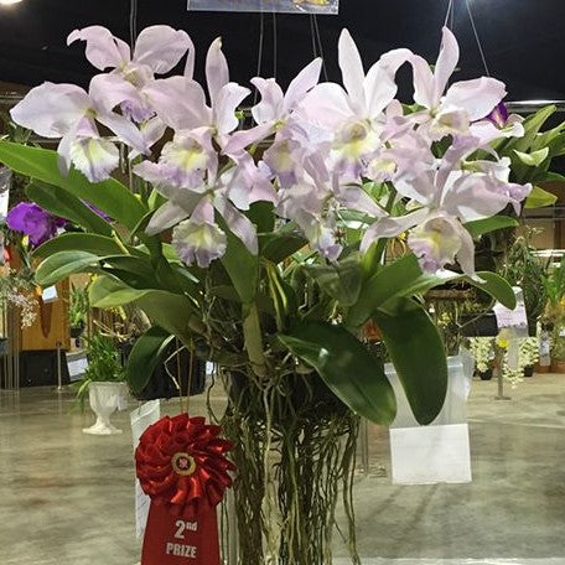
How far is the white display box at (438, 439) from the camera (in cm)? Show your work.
Edges: (450, 356), (456, 483)
Physical size ≈ 19.2 cm
Apparent size = √((456 − 450)² + (483 − 356)²) = 127 px
Focal length ≈ 880 px
Depth = focal length × physical size ÷ apparent size = 880 × 19.2 ÷ 127 = 133.0 cm
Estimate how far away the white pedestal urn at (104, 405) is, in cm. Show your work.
Edges: (104, 381), (104, 435)
Physical size ≈ 35.4 cm
Apparent size = 435 − 381 = 54 px
Depth = focal length × physical size ÷ apparent size = 880 × 35.4 ÷ 54 = 576.9 cm
